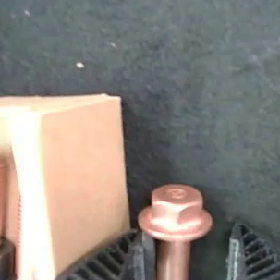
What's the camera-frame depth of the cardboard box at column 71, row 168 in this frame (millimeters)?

~115 mm

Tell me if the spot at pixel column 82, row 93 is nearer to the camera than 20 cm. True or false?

True

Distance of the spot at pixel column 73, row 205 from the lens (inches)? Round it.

~5 in

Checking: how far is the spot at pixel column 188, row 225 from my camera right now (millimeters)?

~114 mm

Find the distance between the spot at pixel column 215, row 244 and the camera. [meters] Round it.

~0.14 m

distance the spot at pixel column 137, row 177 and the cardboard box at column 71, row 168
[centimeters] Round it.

~3 cm

